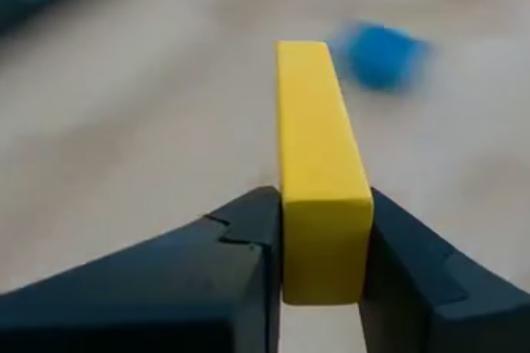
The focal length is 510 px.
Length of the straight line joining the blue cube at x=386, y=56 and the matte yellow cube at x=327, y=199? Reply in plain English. Around 21.1 cm.
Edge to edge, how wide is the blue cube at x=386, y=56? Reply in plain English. I'd put it at 4.0 cm.
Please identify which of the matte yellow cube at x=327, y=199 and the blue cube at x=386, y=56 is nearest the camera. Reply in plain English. The matte yellow cube is closer to the camera.
